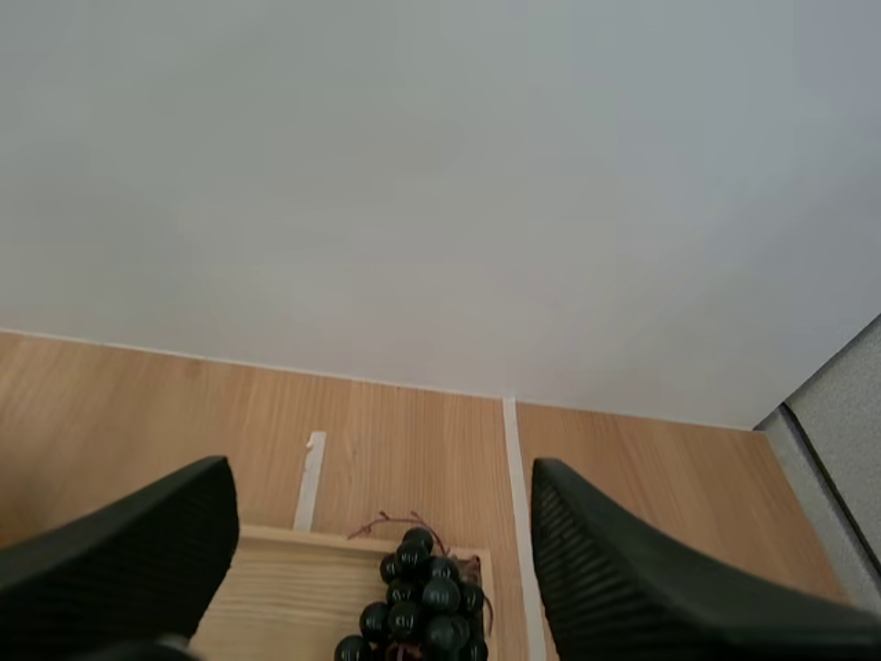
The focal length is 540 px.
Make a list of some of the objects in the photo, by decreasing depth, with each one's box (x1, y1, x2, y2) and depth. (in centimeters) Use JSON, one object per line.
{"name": "wooden tray", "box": [191, 526, 494, 661], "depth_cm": 33.4}
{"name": "dark grape bunch", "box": [335, 527, 489, 661], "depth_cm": 29.4}

